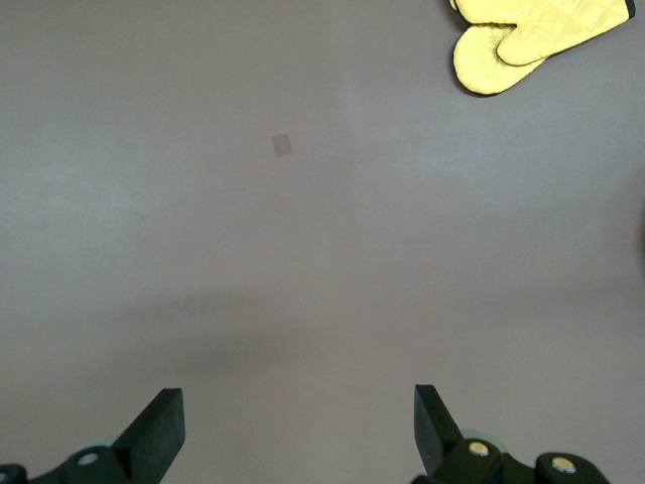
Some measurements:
Find the distance between the surface at <400, 48> and the camera. 55.8 centimetres
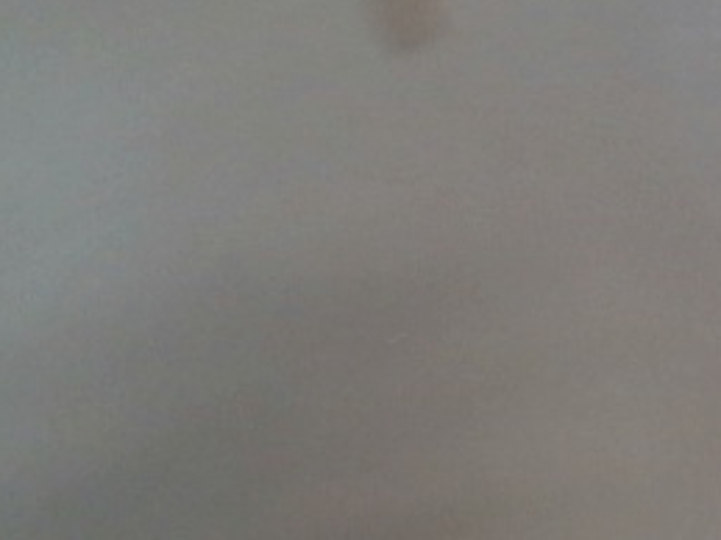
Find the distance between the surface at <633, 519> and the camera. 50.9 centimetres
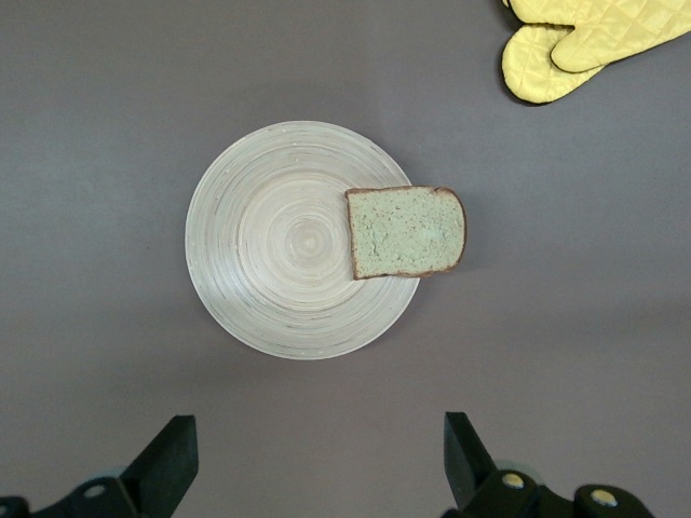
Find the distance between the surface at <429, 48> and the camera. 53.5 centimetres
